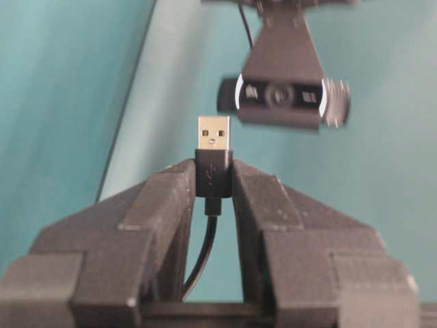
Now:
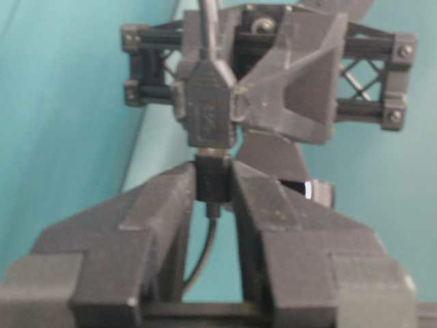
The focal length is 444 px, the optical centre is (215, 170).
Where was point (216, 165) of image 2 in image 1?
moved
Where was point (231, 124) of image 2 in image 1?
moved
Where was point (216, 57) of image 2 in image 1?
out of view
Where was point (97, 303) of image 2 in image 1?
on the gripper
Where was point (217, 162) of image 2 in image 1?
moved
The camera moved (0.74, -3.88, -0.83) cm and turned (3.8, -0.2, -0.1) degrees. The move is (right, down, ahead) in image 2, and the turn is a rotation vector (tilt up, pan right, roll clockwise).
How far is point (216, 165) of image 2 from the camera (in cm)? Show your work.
Same point in image 1: it moved, so can't triangulate
Estimated depth ≈ 15.5 cm
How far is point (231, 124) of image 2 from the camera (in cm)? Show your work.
Same point in image 1: it moved, so can't triangulate
Estimated depth ≈ 13.4 cm
